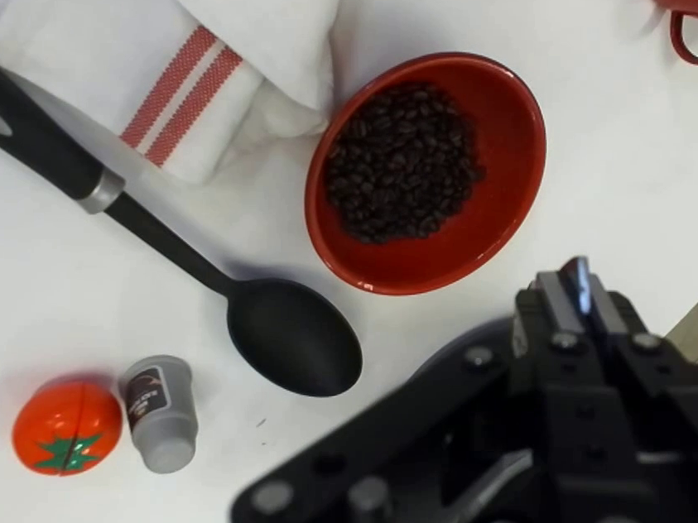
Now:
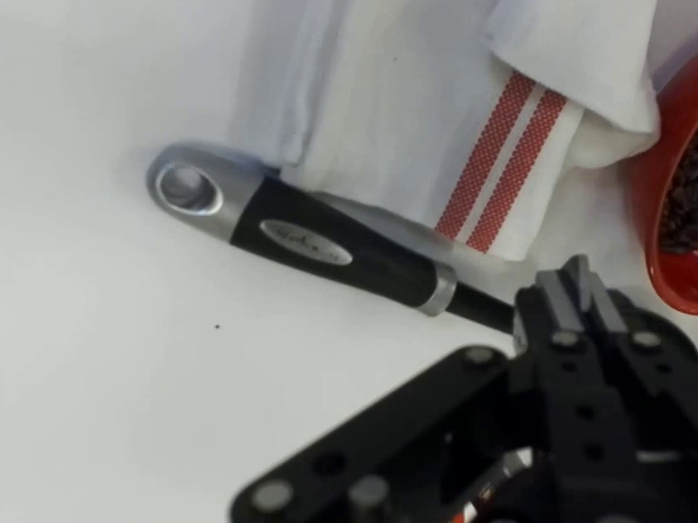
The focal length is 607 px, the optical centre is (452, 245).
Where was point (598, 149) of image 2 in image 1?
[285, 119]
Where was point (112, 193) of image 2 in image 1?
out of view
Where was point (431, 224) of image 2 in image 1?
[117, 132]
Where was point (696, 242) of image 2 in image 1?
[383, 237]
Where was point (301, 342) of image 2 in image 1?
out of view
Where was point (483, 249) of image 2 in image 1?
[158, 163]
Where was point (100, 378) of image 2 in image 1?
out of view
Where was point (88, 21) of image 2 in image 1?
out of view
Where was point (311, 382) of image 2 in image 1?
out of view
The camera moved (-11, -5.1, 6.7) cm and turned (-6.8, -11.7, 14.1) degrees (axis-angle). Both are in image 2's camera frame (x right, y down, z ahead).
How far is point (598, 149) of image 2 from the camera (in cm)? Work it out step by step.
In image 1: (285, 119)
Lens distortion: small
With the camera's turn undone = (285, 119) rotated by (6.8, 11.7, -14.1) degrees = (375, 78)
Disparity in x = 375 - 598 = -223 px
Pixels from centre = 375 - 452 = -77 px
Depth = (focal length * move right - pixels from centre * move ahead) / disparity = (607 * (-11) - (-77) * 6.7) / (-223) = (-6677 - (-515.9)) / (-223) = -6161.1 / (-223) = 27.6 cm
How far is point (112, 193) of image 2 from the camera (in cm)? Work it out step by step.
In image 1: out of view, so can't triangulate
Estimated depth ≈ 21.4 cm
